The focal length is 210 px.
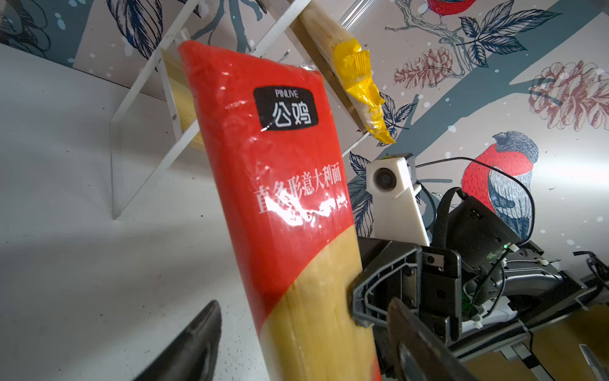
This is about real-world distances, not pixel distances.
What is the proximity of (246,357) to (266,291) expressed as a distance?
29.4 cm

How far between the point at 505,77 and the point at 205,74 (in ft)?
2.746

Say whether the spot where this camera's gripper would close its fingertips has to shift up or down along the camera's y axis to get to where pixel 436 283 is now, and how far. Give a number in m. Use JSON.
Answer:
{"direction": "down", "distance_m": 0.024}

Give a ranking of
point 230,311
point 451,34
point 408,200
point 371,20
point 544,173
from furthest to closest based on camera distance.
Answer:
point 371,20 → point 451,34 → point 544,173 → point 230,311 → point 408,200

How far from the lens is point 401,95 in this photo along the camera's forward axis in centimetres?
71.3

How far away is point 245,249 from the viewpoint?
101 mm

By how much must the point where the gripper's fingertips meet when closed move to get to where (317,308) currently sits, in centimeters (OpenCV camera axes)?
(0.9, 1.1, 2.1)

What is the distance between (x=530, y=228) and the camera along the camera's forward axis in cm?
59.3

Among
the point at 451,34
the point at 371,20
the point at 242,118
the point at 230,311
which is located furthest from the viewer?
the point at 371,20

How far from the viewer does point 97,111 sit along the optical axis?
0.380m

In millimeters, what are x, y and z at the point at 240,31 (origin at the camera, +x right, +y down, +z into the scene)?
(-175, -399, 593)

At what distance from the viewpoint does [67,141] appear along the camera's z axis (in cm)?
30.9

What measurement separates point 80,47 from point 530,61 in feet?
3.507

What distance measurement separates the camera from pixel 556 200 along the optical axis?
22.74 inches

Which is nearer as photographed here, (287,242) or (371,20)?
(287,242)

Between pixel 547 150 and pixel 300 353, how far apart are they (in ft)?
2.724

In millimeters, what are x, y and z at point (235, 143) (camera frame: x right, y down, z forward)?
(-30, -18, 94)

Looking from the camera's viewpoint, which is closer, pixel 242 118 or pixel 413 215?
pixel 242 118

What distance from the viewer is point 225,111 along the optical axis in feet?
0.305

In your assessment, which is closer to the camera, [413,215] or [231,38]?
[413,215]

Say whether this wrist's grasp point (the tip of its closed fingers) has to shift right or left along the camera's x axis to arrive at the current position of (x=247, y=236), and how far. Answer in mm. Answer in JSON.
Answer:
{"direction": "left", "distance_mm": 25}

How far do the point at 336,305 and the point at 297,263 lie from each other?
0.130 feet

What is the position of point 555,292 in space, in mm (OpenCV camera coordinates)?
(404, 159, 342)

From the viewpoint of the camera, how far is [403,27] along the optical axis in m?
0.709

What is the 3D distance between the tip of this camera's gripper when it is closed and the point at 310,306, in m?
0.021

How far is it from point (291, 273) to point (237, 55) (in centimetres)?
10.0

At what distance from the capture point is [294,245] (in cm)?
10.8
